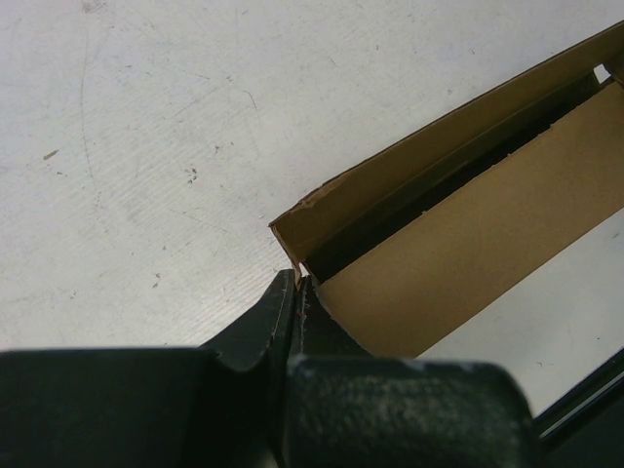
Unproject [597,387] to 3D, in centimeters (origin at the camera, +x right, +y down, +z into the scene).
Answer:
(18.2, 9.4, 24.0)

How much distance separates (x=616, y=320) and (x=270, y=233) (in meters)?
0.235

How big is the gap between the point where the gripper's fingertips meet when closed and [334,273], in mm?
29

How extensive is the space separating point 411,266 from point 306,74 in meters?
0.189

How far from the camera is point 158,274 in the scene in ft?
0.872

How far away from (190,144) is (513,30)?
25.9cm

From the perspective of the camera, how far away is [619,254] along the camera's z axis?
254mm

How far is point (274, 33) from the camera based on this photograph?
0.297m

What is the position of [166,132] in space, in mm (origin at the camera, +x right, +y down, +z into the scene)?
(-108, -79, 286)

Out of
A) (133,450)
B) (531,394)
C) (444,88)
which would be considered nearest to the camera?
(133,450)

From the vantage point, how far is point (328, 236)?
0.162 m

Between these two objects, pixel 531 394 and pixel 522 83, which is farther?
pixel 531 394

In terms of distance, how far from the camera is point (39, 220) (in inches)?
10.90

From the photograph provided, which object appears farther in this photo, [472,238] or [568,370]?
[568,370]

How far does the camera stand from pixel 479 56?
28.6 cm

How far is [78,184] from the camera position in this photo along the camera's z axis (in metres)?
0.281

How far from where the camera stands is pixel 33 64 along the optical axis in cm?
30.1

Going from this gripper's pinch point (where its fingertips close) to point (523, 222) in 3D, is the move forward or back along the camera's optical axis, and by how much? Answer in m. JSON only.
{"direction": "forward", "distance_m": 0.020}

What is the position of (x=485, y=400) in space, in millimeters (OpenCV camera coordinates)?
(14, 13, 30)

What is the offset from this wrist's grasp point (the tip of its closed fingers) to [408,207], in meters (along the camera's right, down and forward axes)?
(0.050, -0.031, 0.027)

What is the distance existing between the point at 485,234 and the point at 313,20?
225 millimetres

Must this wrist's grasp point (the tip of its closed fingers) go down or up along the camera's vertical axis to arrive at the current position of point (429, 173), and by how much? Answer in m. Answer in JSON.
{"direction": "up", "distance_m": 0.046}

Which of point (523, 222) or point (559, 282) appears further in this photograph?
point (559, 282)

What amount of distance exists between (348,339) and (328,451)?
2.21 inches

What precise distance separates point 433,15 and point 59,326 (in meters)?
0.357

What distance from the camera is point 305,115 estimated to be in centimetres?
28.3

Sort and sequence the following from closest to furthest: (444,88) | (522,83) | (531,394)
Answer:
(522,83) < (531,394) < (444,88)
